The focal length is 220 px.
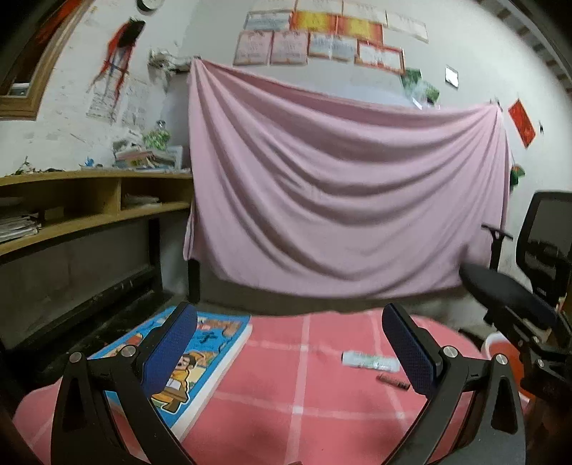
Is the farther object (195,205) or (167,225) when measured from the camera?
(167,225)

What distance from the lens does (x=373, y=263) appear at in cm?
96.6

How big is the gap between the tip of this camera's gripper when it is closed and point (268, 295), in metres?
1.007

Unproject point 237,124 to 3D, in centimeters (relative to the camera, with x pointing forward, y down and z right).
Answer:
(88.5, -53.6, -22.4)

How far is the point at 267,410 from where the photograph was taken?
0.496 feet

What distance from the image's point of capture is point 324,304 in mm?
1099

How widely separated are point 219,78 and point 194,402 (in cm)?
119.8

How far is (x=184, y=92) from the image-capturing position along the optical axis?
915mm

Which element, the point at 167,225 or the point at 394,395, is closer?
the point at 394,395

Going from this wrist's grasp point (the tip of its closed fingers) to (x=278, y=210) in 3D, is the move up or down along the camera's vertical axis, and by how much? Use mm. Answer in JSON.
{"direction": "up", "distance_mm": 175}

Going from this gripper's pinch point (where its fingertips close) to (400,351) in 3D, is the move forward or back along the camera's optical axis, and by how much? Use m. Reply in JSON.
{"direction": "back", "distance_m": 0.052}

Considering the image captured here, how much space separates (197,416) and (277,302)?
1.003 meters

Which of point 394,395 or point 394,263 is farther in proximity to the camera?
point 394,263

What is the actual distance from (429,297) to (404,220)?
509 mm

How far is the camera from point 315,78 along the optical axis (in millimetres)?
867

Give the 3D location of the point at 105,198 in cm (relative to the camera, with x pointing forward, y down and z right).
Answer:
(48.6, -13.2, -54.5)

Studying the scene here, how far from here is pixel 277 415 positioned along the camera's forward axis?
0.146 m

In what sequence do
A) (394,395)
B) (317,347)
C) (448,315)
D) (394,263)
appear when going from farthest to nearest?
1. (448,315)
2. (394,263)
3. (317,347)
4. (394,395)

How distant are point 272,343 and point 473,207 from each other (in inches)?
47.65

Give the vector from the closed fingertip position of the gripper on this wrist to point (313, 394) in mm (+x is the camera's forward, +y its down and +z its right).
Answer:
(43, 111, 26)

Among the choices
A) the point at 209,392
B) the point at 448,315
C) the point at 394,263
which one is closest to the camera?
the point at 209,392

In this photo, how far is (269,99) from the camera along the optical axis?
85.1cm

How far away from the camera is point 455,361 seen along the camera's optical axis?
0.052 metres

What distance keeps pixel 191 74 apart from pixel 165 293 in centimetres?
123.8

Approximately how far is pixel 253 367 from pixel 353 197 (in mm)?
870

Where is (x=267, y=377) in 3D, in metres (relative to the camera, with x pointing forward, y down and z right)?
(0.194, 0.137, -0.019)

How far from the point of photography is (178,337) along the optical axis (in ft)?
0.272
